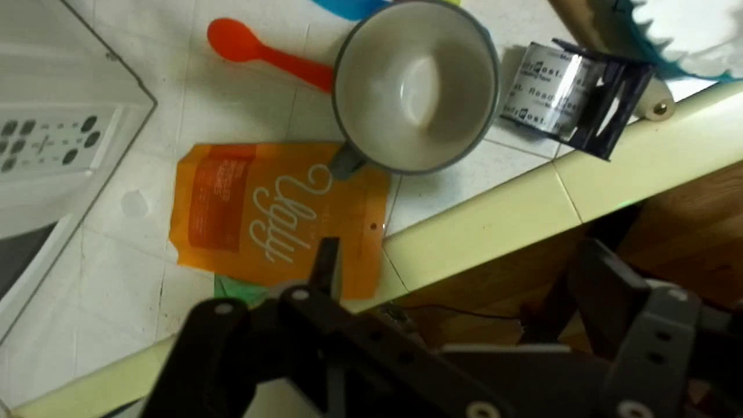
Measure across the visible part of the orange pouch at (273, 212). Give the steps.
Actual size ≈ 17.7 cm
Endpoints: (174, 199), (384, 227)
Size in the image = √((384 - 174)² + (227 - 199)²) = 212 px
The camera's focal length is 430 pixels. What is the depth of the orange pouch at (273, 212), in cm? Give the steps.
Distance = focal length × actual size / size in the image = 430 × 17.7 / 212 = 35.9 cm
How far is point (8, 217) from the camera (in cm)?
30.9
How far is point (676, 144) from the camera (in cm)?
29.6
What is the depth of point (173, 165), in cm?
41.5
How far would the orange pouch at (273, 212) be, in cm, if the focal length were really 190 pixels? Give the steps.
Distance = focal length × actual size / size in the image = 190 × 17.7 / 212 = 15.9 cm
